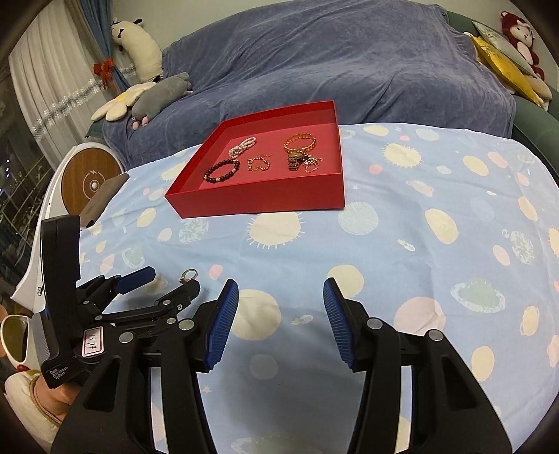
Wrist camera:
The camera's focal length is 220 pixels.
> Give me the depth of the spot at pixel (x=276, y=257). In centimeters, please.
That's 22.0 centimeters.
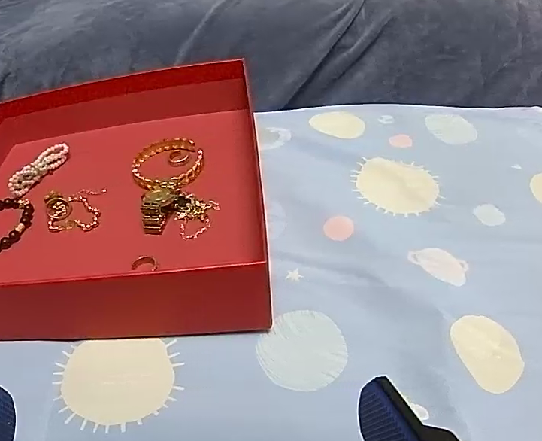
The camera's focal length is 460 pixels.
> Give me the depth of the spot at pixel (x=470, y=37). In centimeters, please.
That's 76.5 centimeters.
